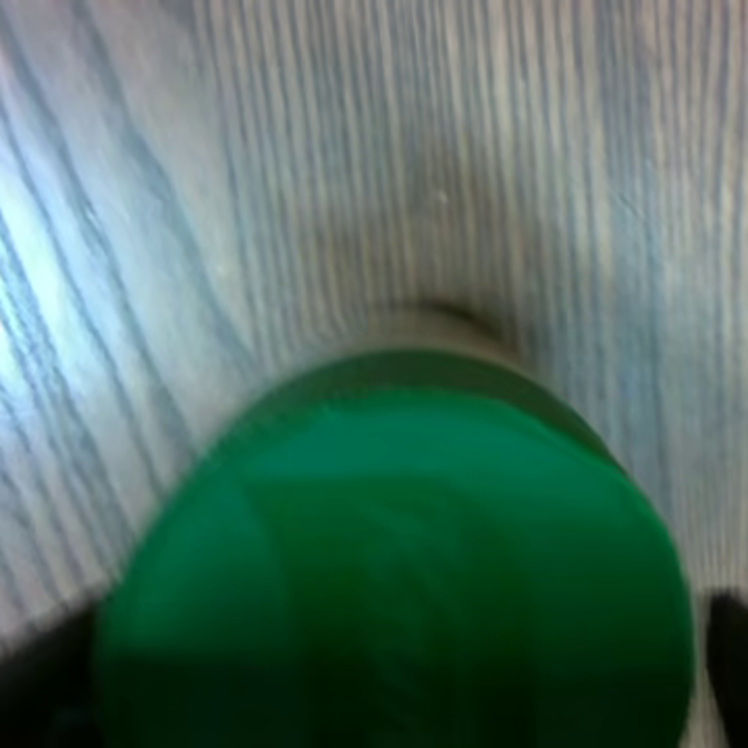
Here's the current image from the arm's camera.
What translation of the gripper, in its own frame, lands the fingertips on the green lid? Answer: Left by 0.2 centimeters, up by 2.3 centimeters, back by 1.8 centimeters
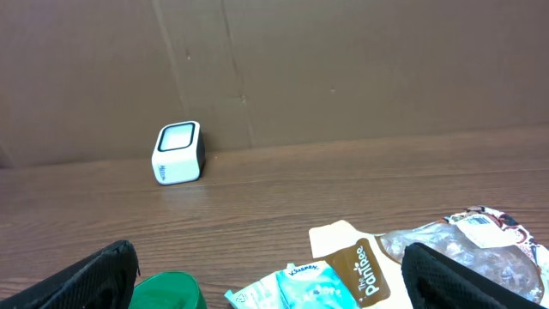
What translation of the gripper, in its own frame, lands the fingertips on the green lid? Answer: Left by 8.1 centimeters, down by 11.5 centimeters, forward by 7.8 centimeters
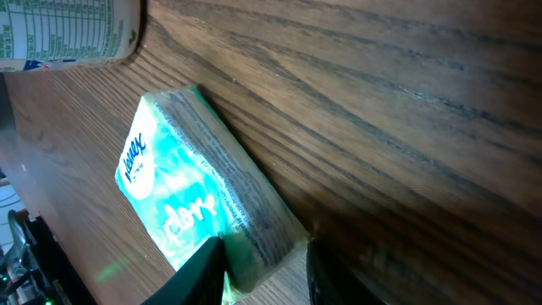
What translation of the gripper, in its own frame, lands the fingertips on the teal packet? Answer: Left by 2.5 centimeters, up by 2.4 centimeters, forward by 0.6 centimeters
